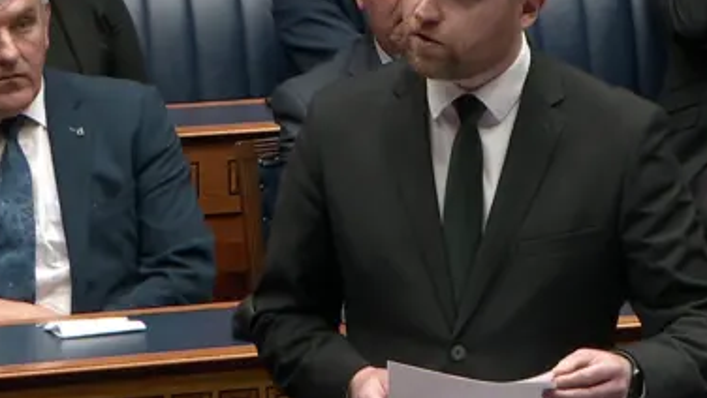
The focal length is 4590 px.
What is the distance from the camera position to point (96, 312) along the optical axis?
704 centimetres

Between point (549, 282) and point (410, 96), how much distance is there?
28 cm

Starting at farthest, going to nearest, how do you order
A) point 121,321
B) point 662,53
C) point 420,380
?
point 662,53, point 121,321, point 420,380

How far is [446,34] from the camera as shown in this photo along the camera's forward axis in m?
4.61

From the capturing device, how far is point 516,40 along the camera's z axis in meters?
4.77

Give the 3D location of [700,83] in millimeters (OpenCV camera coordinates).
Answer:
(735, -245, 9711)

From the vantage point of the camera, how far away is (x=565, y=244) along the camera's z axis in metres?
4.72

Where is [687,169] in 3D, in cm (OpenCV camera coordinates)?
(67, -6, 921)

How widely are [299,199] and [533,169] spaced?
0.26 meters

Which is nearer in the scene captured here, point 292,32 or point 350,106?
point 350,106

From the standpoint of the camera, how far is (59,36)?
348 inches

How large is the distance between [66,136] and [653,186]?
2628 mm

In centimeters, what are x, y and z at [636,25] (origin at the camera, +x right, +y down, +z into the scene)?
(66, -40, 1061)

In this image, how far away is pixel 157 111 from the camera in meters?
7.46

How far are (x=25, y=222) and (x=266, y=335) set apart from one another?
7.72 feet

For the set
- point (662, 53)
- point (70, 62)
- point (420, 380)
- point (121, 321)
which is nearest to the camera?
point (420, 380)

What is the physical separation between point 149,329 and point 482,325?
186 centimetres

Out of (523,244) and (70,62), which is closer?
(523,244)

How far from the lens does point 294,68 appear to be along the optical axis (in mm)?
10034

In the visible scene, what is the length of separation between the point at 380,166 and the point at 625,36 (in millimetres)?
5850

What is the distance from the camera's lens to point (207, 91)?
407 inches

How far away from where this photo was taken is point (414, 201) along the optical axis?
4754 millimetres

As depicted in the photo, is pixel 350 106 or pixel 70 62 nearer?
pixel 350 106
